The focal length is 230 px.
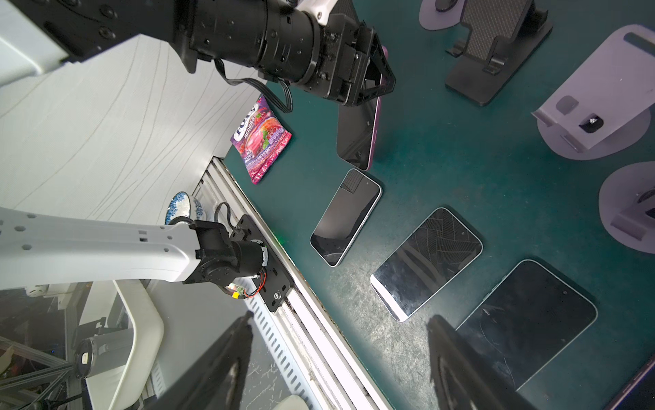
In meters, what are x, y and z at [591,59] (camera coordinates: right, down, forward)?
(0.220, -0.114, 0.200)

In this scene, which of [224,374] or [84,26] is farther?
[84,26]

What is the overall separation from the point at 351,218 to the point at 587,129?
283 millimetres

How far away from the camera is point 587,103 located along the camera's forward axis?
0.209 metres

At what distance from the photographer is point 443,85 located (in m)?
0.341

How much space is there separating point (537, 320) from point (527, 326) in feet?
0.037

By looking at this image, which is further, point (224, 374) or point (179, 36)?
point (179, 36)

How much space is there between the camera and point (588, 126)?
216 millimetres

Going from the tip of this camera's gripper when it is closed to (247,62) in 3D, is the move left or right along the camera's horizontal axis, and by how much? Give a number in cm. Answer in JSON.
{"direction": "left", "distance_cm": 7.7}

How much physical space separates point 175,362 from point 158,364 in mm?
78

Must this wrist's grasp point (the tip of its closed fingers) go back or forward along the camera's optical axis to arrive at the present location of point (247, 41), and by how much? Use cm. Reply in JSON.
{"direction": "forward", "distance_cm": 8.5}

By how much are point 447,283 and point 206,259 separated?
1.090 feet

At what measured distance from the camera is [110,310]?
742 millimetres

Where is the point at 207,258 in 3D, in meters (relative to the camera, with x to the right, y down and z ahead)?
(-0.192, 0.082, 0.335)

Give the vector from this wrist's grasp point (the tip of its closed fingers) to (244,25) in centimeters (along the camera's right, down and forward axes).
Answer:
(-7.0, -17.2, 7.9)

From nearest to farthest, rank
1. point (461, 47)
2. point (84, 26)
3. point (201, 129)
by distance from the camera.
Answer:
point (84, 26), point (461, 47), point (201, 129)

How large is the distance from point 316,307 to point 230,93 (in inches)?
20.04

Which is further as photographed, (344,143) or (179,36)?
(344,143)

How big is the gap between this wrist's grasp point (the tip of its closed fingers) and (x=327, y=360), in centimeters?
32.4

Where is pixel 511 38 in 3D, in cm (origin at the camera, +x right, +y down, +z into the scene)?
(18.0, -15.6, 24.1)

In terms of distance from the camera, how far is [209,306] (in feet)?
1.723

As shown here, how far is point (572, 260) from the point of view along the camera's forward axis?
23.9cm

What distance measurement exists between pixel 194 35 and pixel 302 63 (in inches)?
3.37

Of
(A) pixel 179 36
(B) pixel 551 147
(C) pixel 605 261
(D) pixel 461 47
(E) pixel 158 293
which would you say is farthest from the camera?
(E) pixel 158 293

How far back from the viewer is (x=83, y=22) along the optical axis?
12.6 centimetres

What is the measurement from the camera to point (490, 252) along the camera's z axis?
277mm

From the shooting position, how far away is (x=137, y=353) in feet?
1.771
